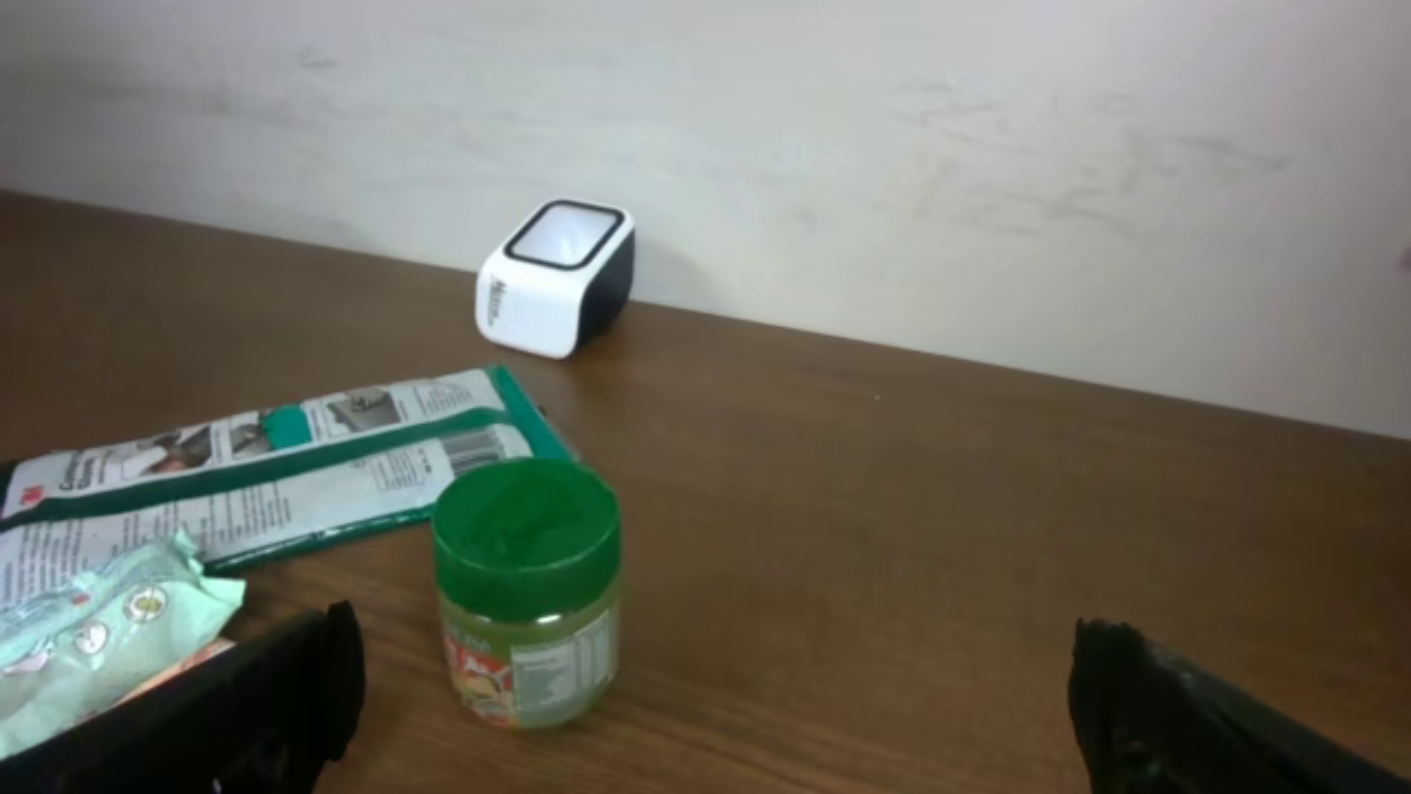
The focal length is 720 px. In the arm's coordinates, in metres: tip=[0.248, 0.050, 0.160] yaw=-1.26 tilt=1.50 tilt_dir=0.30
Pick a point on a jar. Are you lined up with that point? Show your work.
Jar: at (525, 596)
Going straight down, the gripper lands: below the image
Offset right in the image ≈ -0.051 m
Offset up in the image ≈ 0.109 m
Image right, in the arm's axes = (cos(yaw), sin(yaw)) = (cos(-1.26), sin(-1.26)) = (0.306, -0.952)
Image up, in the arm's axes = (-sin(yaw), cos(yaw)) = (0.952, 0.306)
Move = offset right · image right + offset up · image up = -0.051 · (0.306, -0.952) + 0.109 · (0.952, 0.306) = (0.088, 0.082) m
New position = tip + move = (0.248, 0.050) + (0.088, 0.082) = (0.336, 0.132) m
Distance to move = √(0.088² + 0.082²) = 0.120 m
Lined up (within 0.02 m)? 0.120 ≥ 0.02, so no
